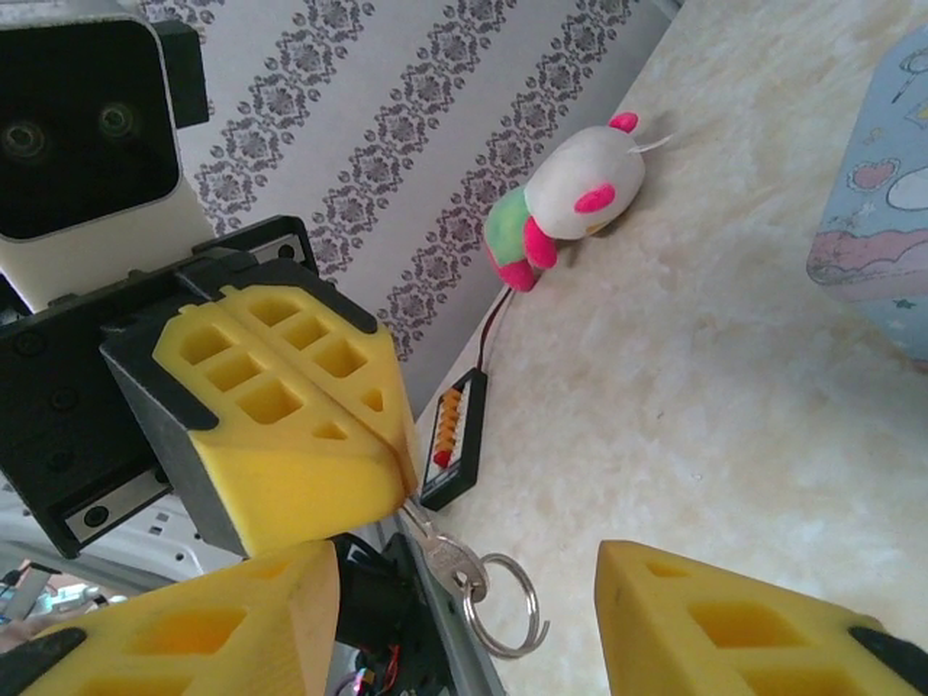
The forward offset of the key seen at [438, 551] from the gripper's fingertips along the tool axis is 2 cm.
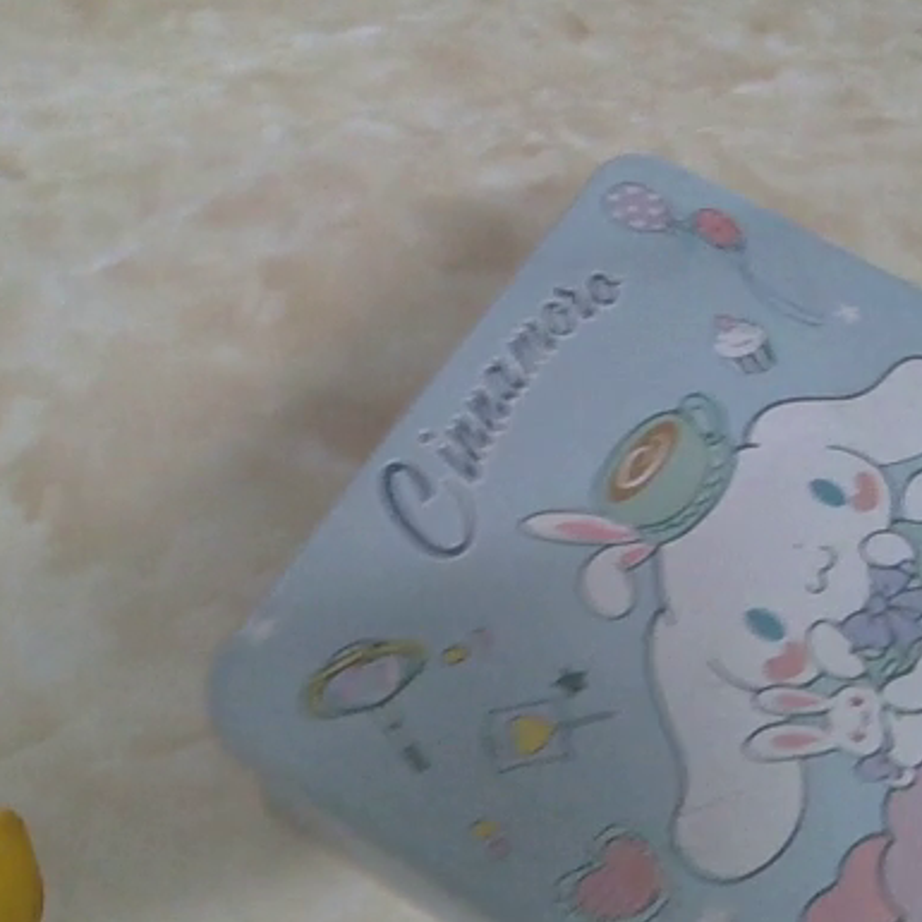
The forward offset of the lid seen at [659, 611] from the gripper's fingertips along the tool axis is 8 cm.
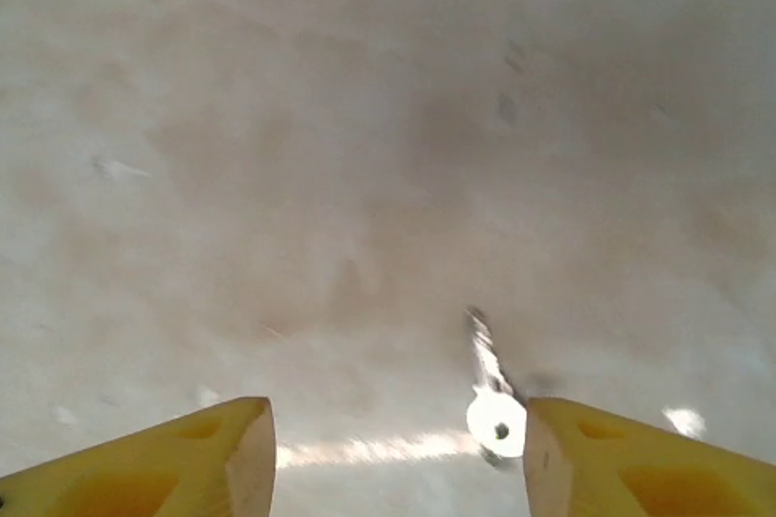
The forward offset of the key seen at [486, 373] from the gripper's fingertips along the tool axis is 7 cm.
